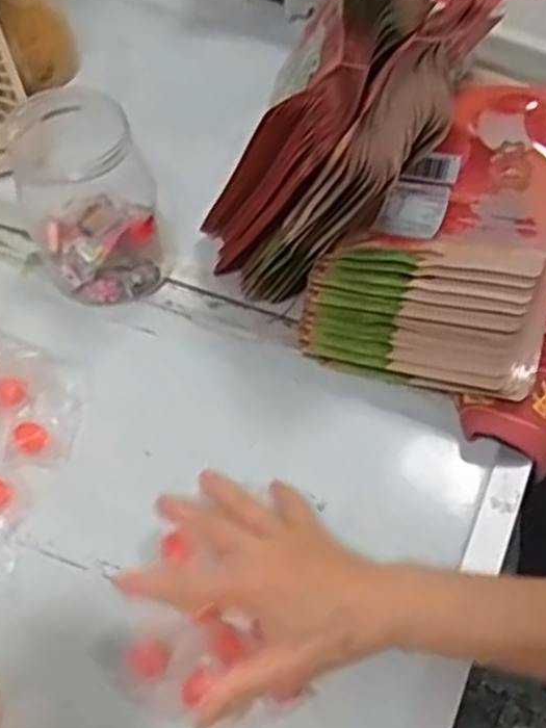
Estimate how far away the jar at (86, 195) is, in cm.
59.1
